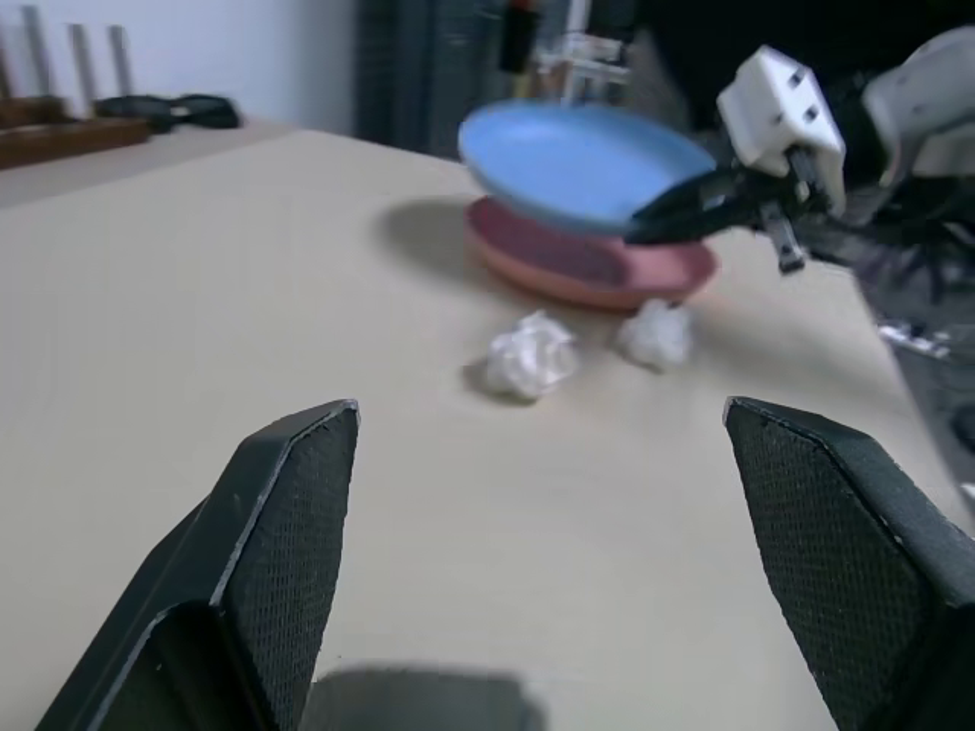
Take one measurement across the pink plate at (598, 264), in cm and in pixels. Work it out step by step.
Real size ≈ 15.6 cm
Edges: (473, 238), (701, 286)
Apparent size = √((701 - 473)² + (286 - 238)²) = 233 px
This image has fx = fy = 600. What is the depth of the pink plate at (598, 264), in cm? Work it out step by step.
Depth = focal length × real size / apparent size = 600 × 15.6 / 233 = 40.2 cm
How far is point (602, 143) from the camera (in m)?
0.480
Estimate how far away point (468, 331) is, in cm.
34.3
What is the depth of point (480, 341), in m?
0.335
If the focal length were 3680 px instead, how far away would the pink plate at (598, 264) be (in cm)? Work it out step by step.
Depth = focal length × real size / apparent size = 3680 × 15.6 / 233 = 246.4 cm
